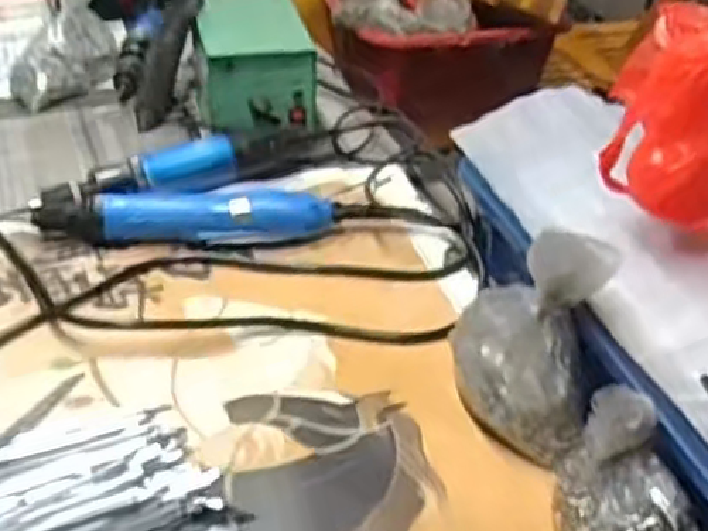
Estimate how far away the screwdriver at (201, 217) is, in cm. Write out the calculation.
Opposite edges: (31, 219), (337, 215)
Actual span parallel to the image plane: about 23.1 cm
Apparent span = sqrt((337 - 31)^2 + (219 - 215)^2) = 306 px
Focal length: about 950 px
Distance = focal length * actual span / apparent span = 950 * 23.1 / 306 = 71.7 cm
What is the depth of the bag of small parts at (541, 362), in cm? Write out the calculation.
Opposite edges: (565, 228), (515, 451)
Actual span parallel to the image plane: about 13.3 cm
Apparent span = sqrt((565 - 515)^2 + (451 - 228)^2) = 229 px
Distance = focal length * actual span / apparent span = 950 * 13.3 / 229 = 55.2 cm
